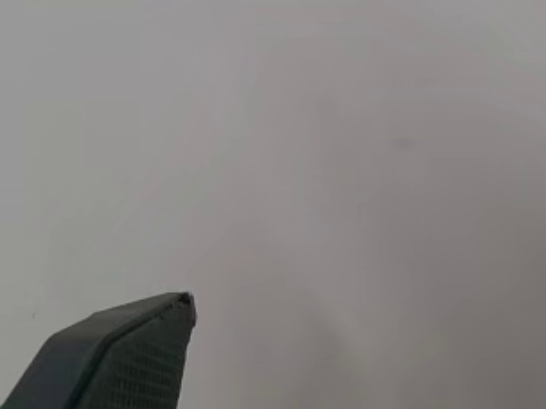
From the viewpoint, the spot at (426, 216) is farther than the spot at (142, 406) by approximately 7.2 centimetres.
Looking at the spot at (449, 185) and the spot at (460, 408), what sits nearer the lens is the spot at (460, 408).
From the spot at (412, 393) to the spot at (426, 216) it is 4.2 centimetres.
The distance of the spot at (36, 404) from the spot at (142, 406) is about 1.8 centimetres.
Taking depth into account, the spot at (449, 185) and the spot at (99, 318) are 9.6 centimetres apart.
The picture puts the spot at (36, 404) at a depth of 6.7 centimetres.
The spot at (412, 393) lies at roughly 13.0 centimetres from the camera.
